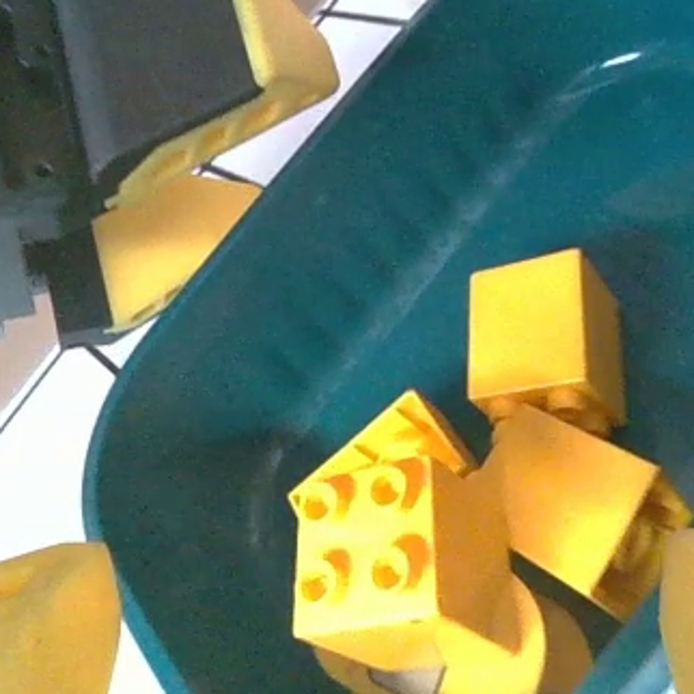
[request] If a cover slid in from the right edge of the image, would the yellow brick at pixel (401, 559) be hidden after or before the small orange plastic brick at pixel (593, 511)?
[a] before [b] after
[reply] b
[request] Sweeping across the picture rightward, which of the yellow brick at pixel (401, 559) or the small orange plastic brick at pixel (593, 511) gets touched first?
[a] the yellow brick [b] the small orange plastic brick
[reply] a
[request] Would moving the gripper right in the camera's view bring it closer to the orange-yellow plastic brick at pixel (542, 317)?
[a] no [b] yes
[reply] b
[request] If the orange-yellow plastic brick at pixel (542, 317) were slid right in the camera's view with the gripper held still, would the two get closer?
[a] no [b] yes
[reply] a
